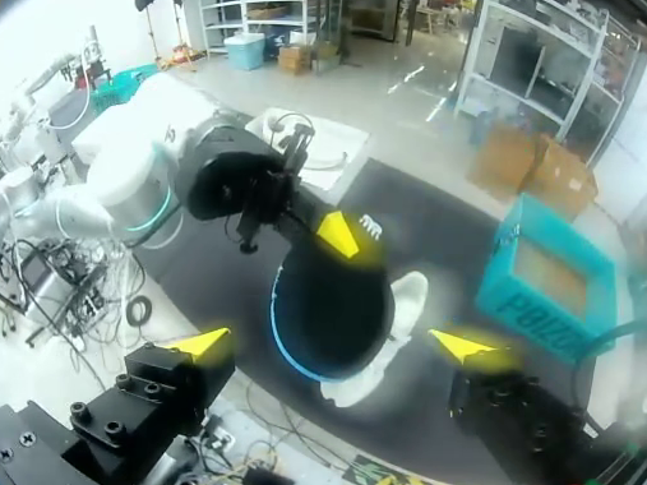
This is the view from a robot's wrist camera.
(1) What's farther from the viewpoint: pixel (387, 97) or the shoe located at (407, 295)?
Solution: pixel (387, 97)
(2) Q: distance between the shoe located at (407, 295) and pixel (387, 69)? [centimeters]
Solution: 378.7 cm
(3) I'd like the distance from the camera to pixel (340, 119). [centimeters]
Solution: 236.1 cm
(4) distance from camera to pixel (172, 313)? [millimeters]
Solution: 1299 mm
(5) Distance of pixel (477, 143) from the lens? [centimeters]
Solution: 206.0 cm
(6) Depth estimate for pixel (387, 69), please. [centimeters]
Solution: 319.1 cm
